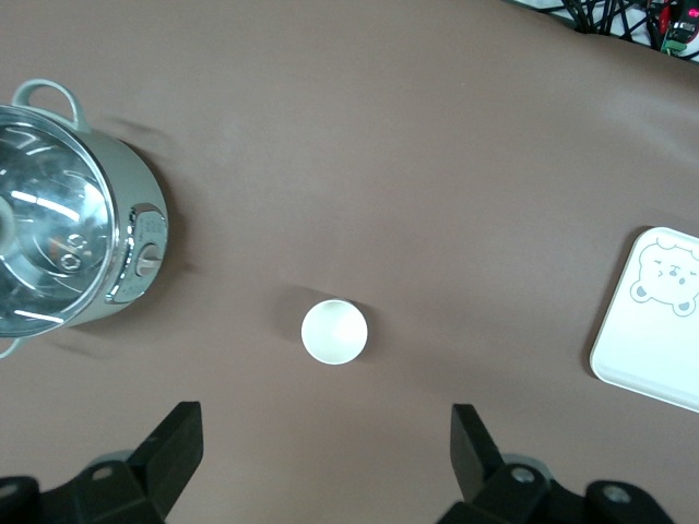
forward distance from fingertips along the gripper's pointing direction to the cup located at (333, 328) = 13.0 in.
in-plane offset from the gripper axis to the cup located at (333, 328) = Left: 0.5 in, then down: 1.5 in.
